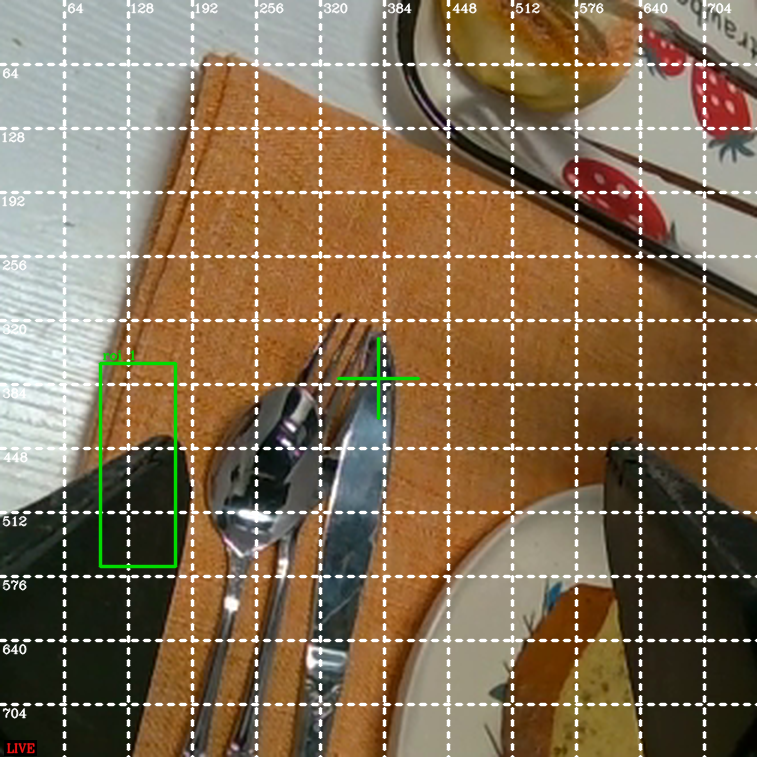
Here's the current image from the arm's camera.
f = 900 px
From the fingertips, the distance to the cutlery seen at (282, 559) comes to 15.4 cm.
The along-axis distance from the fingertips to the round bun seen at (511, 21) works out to 24.7 cm.
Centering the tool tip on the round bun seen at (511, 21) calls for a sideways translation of 3.8 cm right.
